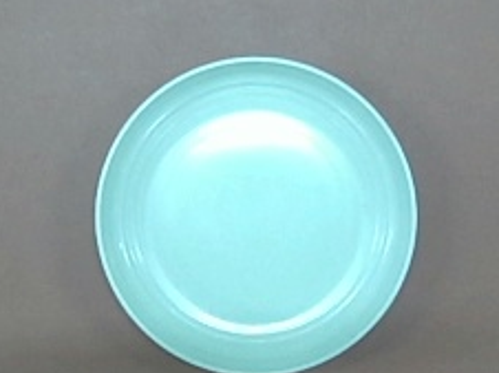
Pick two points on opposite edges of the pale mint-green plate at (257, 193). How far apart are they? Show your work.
Physical size ~ 19.7 cm
Edge pixels: (96, 217), (416, 217)
Size in pixels = 416 - 96 = 320 px
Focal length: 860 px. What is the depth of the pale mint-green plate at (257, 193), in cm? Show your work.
Depth = focal length * physical size / size in pixels = 860 * 19.7 / 320 = 52.9 cm
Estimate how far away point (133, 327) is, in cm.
55.5
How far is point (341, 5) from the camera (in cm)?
54.2
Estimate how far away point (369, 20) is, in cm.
54.3
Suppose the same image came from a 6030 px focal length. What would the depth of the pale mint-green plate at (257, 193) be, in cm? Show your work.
Depth = focal length * physical size / size in pixels = 6030 * 19.7 / 320 = 371.2 cm
